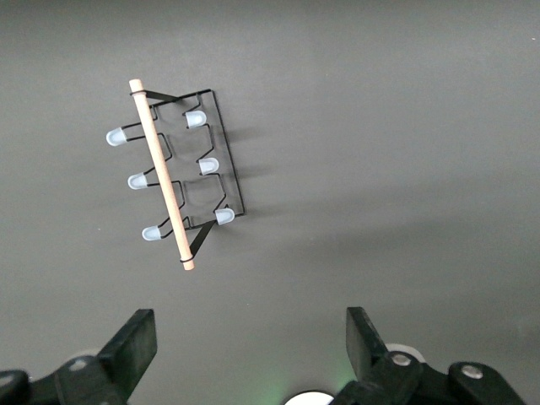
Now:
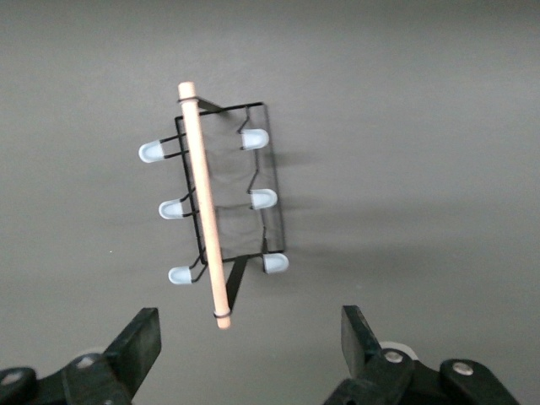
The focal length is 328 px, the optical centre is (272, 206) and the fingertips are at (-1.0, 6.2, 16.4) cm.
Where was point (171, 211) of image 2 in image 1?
[138, 182]
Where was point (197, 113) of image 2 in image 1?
[148, 103]
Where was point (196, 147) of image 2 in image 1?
[148, 130]
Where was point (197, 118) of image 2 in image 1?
[146, 107]
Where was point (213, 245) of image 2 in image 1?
[172, 204]
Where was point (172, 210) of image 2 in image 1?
[138, 182]
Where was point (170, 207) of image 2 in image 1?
[137, 180]
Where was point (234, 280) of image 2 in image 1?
[200, 238]
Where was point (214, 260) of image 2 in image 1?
[174, 216]
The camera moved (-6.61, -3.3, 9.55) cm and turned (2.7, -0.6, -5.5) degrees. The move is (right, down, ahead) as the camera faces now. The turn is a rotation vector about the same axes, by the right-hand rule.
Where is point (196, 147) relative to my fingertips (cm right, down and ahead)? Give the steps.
Match in image 1: (148, 130)
Lens distortion: small
With the camera's turn undone = (148, 130) rotated by (-2.7, 0.6, 5.5) degrees = (160, 135)
Parallax in x = 160 − 196 = -36 px
Pixels from centre = 160 − 272 = -112 px
Depth = (focal length × move right − pixels from centre × move ahead) ÷ parallax = (328 × (-6.61) − (-112) × 9.55) ÷ (-36) = (-2168.08 − (-1069.6)) ÷ (-36) = -1098.48 ÷ (-36) = 30.5 cm
Right of the camera = (x − centre x) × depth ÷ focal length = (196 − 272) × 30.5 ÷ 328 = -7.1 cm
Down from the camera = (y − centre y) × depth ÷ focal length = (147 − 206) × 30.5 ÷ 328 = -5.5 cm
From the fingertips = (right, down, depth) − fingertips = (-7.1, -5.5, 30.5) − (-1.0, 6.2, 16.4) = (-6.1, -11.7, 14.1) cm
Between the fingers? no
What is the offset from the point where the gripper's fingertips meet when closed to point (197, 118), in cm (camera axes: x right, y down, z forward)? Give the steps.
Match in image 1: (146, 107)
Lens distortion: small
With the camera's turn undone = (146, 107) rotated by (-2.7, 0.6, 5.5) degrees = (161, 113)
Parallax in x = 161 − 197 = -36 px
Pixels from centre = 161 − 272 = -111 px
Depth = (focal length × move right − pixels from centre × move ahead) ÷ parallax = (328 × (-6.61) − (-111) × 9.55) ÷ (-36) = (-2168.08 − (-1060.05)) ÷ (-36) = -1108.03 ÷ (-36) = 30.8 cm
Right of the camera = (x − centre x) × depth ÷ focal length = (197 − 272) × 30.8 ÷ 328 = -7.0 cm
Down from the camera = (y − centre y) × depth ÷ focal length = (118 − 206) × 30.8 ÷ 328 = -8.3 cm
From the fingertips = (right, down, depth) − fingertips = (-7.0, -8.3, 30.8) − (-1.0, 6.2, 16.4) = (-6.0, -14.5, 14.4) cm
Between the fingers? no
